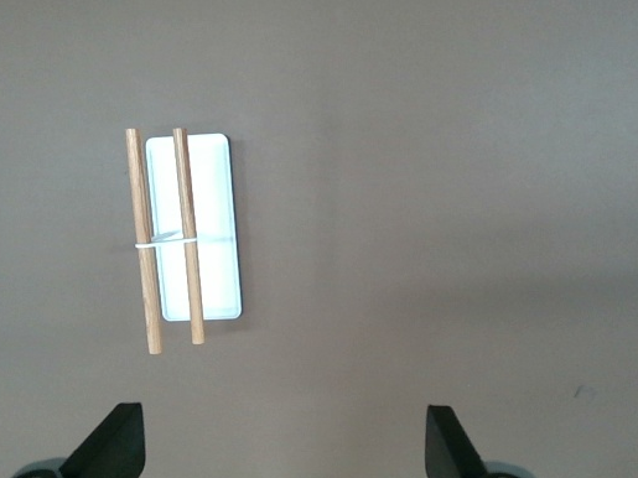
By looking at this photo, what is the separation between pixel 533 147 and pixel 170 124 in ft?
1.516

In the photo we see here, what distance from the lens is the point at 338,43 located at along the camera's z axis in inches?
23.71

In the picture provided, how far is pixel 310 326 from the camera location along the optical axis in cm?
64.0

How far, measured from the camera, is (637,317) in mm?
624

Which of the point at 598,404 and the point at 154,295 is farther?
the point at 598,404

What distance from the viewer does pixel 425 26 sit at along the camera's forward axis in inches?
23.49

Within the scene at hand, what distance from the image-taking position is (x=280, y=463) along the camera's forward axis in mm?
661

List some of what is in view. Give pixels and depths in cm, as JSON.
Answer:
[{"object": "white tray", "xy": [213, 216], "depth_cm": 62.4}]

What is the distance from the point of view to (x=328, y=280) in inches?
24.91

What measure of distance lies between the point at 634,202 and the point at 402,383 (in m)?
0.378

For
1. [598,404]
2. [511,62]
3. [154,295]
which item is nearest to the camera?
[154,295]

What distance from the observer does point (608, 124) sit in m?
0.601

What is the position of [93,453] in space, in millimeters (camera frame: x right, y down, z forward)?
(-57, 55, 119)

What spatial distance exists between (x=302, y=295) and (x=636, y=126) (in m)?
0.470

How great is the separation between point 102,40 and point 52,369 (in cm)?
44.9

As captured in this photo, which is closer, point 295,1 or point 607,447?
point 295,1

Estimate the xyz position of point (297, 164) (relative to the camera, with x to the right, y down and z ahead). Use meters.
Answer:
(-0.027, -0.096, 0.619)

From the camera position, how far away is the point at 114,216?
634 millimetres
